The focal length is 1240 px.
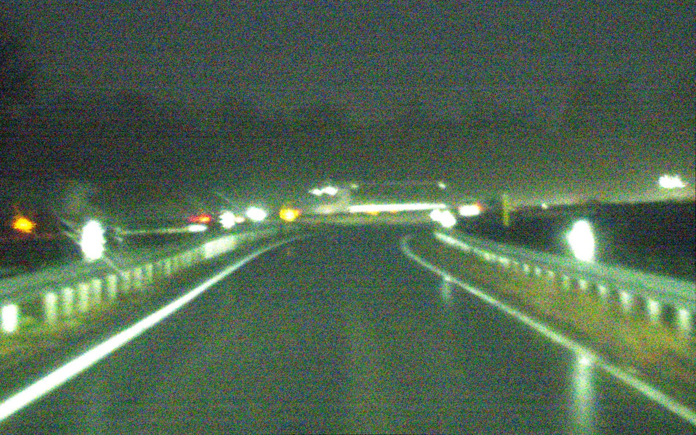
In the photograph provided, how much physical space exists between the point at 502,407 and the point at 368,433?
165 cm

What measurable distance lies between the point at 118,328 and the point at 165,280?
26.4ft

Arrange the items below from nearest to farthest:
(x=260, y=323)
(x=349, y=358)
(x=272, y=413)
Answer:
(x=272, y=413) < (x=349, y=358) < (x=260, y=323)

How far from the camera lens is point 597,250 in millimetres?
18542

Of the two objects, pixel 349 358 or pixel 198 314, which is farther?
pixel 198 314

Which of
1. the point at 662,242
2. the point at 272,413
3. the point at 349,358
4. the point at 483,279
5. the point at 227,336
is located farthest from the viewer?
the point at 662,242

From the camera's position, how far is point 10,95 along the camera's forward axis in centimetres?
2738

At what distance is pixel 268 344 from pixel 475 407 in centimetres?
470

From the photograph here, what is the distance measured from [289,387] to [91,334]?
480 cm

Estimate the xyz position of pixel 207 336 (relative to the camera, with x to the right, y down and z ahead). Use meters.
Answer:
(-1.64, 1.46, 14.72)

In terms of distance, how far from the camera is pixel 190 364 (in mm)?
12409

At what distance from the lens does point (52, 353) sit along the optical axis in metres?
13.3

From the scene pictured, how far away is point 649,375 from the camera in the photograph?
1163 centimetres

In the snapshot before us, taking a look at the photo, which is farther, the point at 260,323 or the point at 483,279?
the point at 483,279

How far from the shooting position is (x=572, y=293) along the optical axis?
62.4 feet

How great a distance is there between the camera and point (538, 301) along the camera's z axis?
18.9 metres

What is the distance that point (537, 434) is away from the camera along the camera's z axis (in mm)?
8732

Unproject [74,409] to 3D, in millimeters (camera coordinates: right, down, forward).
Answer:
(-2103, 1513, 9611)

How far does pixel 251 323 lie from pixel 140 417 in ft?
24.6

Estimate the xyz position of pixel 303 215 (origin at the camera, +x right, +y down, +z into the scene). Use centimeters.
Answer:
(-214, 10, 6251)

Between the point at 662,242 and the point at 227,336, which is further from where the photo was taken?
the point at 662,242

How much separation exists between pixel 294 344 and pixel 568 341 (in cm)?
331

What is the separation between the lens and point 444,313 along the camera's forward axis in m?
18.9
